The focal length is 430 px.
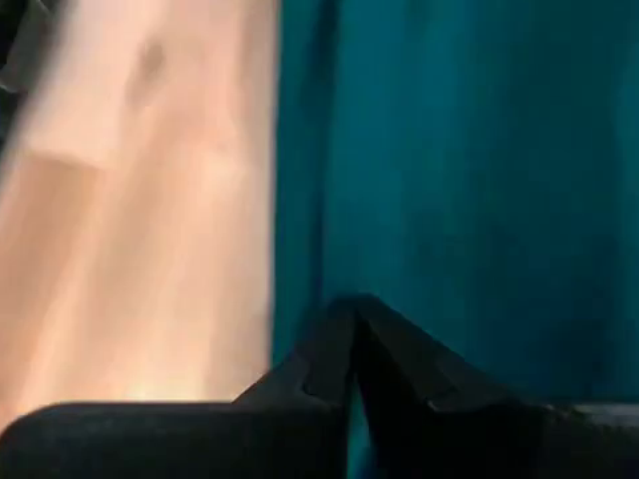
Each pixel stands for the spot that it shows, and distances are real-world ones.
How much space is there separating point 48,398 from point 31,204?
0.077 m

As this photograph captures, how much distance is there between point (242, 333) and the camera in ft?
0.456

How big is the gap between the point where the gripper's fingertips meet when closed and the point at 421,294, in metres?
0.028

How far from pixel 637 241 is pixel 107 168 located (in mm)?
179

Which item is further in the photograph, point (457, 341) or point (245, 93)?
point (245, 93)

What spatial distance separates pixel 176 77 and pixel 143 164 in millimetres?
36

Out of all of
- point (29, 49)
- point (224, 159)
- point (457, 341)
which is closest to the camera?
point (457, 341)

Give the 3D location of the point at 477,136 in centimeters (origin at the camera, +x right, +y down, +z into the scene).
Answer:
(4.9, -3.2, 13.4)

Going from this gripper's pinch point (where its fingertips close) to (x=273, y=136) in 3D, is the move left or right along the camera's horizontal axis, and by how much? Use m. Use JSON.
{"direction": "left", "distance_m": 0.025}

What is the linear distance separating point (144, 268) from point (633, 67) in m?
0.167

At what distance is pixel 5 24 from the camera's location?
17.7cm

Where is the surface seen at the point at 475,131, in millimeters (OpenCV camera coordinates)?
(49, -34, 135)

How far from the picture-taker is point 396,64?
0.140 meters

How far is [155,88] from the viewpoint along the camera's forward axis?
167mm

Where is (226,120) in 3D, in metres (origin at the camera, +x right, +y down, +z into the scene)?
(-0.034, -0.043, 0.156)

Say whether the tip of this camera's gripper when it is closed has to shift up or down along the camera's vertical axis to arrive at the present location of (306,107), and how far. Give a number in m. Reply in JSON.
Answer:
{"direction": "up", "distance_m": 0.064}

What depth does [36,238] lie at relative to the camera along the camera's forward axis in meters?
0.168

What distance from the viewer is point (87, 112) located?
17.4 centimetres

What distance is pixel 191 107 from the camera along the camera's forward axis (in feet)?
0.529

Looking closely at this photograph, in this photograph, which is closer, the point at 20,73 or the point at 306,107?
the point at 306,107

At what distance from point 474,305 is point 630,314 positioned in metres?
0.040

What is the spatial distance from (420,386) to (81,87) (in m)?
0.183

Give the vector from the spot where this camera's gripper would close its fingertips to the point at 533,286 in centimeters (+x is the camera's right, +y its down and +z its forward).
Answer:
(5.2, -0.5, 1.4)

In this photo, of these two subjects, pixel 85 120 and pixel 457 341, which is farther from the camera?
pixel 85 120

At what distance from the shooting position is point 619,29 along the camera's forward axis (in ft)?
0.415

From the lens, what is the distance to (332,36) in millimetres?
145

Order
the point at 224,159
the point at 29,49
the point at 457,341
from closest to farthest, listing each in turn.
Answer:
the point at 457,341, the point at 224,159, the point at 29,49
